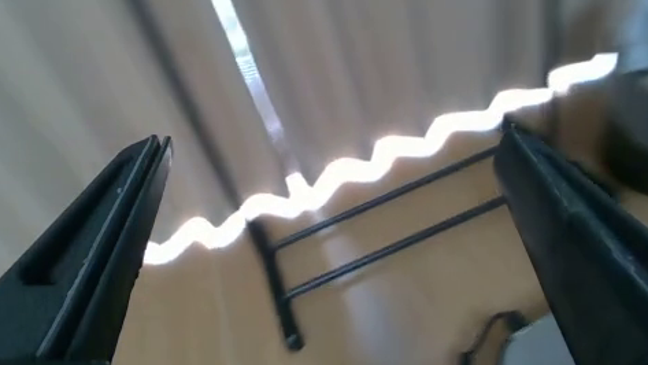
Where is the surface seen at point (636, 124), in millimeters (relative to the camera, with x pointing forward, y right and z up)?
(919, 617, 116)

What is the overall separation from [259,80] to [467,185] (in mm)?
596

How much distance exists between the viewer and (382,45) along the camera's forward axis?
114.1 cm

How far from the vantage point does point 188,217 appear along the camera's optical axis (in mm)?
1275

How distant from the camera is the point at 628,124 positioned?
3.124ft

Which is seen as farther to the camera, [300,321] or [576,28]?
[576,28]

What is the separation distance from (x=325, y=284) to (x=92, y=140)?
0.66m

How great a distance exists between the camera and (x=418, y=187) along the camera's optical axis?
4.016 ft

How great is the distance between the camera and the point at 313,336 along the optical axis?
38.69 inches

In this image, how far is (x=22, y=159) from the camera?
40.87 inches

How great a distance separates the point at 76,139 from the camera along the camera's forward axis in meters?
1.05

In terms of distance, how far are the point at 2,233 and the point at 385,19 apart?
1133 millimetres

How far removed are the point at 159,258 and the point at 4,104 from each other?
0.56 metres

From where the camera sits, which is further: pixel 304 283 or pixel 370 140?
pixel 370 140

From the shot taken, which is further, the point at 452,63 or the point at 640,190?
the point at 452,63

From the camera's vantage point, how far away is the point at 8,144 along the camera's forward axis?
1006mm

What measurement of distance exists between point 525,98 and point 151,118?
1.07 metres

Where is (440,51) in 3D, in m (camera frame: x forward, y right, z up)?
(1.209, 0.309, 0.351)

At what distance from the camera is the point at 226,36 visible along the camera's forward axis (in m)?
1.00

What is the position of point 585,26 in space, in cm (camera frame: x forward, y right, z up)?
(128.6, 73.2, 43.8)

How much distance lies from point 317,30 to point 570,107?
762 millimetres
